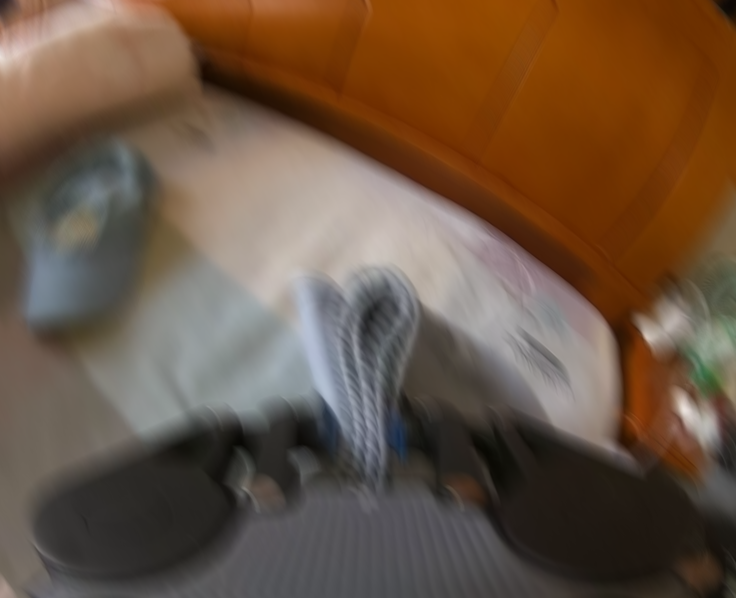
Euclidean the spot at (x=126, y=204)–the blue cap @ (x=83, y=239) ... 64 mm.
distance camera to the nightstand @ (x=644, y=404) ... 355 mm.
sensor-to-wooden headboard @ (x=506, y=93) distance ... 368 mm.
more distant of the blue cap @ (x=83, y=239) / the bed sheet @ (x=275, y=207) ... The bed sheet.
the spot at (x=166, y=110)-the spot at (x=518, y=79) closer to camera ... The spot at (x=518, y=79).
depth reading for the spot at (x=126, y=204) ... 297 mm.
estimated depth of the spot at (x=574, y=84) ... 312 mm.
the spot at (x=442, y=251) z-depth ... 425 mm.
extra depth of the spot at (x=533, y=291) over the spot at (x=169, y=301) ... 139 mm.
